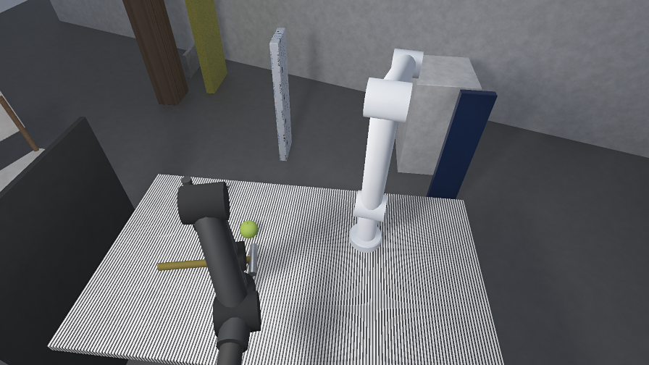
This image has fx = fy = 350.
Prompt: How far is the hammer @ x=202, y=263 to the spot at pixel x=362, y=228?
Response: 525 millimetres

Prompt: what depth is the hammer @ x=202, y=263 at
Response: 1128 millimetres

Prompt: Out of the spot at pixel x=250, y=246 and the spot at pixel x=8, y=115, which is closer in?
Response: the spot at pixel x=250, y=246

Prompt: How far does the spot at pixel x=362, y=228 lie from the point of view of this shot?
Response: 1150 millimetres

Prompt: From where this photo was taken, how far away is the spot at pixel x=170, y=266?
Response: 1120 millimetres

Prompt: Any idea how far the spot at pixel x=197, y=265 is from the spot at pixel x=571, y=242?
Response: 2284 millimetres

